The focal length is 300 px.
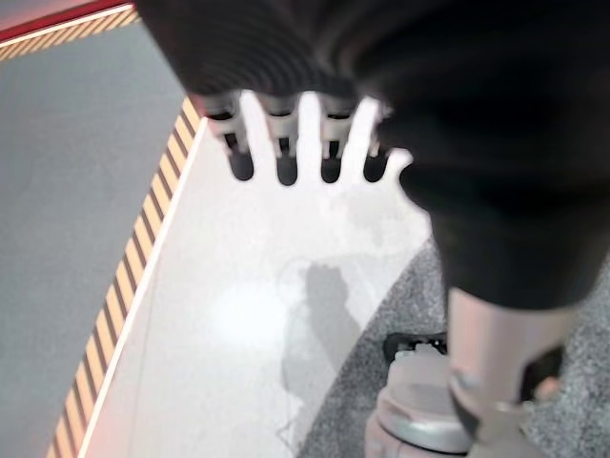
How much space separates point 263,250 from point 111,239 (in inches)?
18.00

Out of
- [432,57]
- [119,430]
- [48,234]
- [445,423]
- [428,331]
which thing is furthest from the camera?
[48,234]

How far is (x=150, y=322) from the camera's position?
75.8 cm

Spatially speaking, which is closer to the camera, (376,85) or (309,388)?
(376,85)

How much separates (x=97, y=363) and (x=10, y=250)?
0.503 m

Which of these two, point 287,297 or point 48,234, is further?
point 48,234

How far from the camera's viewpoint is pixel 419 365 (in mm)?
338

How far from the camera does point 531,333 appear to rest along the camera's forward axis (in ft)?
0.362

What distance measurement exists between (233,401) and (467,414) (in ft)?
1.915

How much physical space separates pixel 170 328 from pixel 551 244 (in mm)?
799

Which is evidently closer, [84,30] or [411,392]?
[411,392]

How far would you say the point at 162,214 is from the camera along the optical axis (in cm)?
81.7

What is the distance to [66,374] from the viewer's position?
0.765m

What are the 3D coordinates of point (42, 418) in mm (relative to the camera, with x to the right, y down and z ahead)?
(-687, 441, 753)

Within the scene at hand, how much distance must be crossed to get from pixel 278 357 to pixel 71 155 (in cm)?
91.8

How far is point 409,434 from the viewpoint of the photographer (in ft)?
0.816

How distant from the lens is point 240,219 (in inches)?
29.49

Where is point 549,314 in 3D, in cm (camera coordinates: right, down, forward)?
(8.3, 2.4, 10.3)

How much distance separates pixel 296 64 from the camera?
2.69 inches

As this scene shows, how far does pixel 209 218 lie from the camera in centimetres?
78.1

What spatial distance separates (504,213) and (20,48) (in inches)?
71.32

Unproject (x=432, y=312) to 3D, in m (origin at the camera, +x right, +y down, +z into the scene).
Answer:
(0.229, 0.126, 0.563)

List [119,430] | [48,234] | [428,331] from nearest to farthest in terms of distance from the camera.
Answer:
[428,331] < [119,430] < [48,234]
